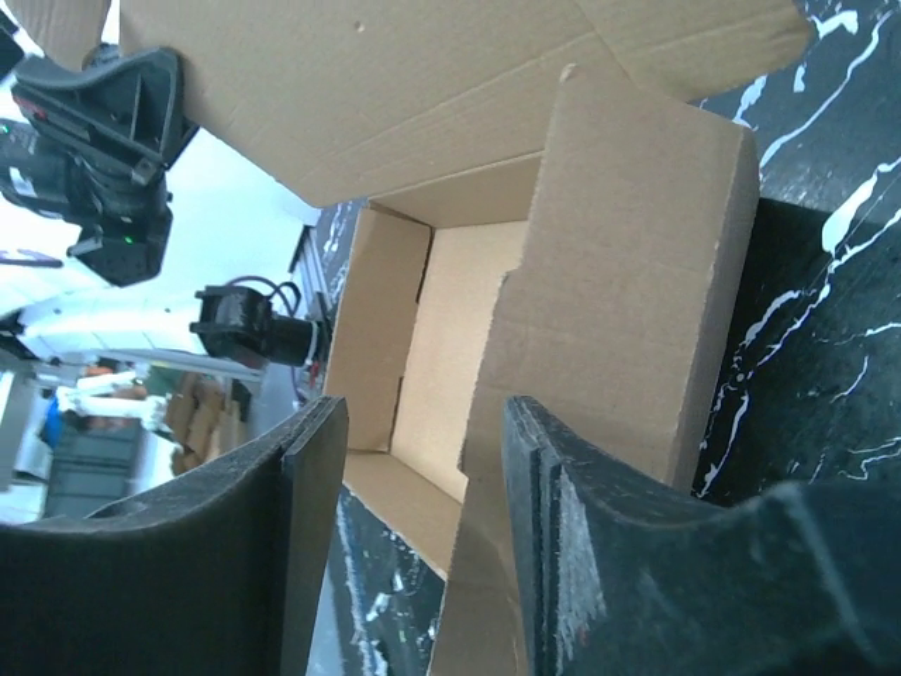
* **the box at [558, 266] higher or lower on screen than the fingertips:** higher
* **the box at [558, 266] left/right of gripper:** right
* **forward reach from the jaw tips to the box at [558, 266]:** 30 mm
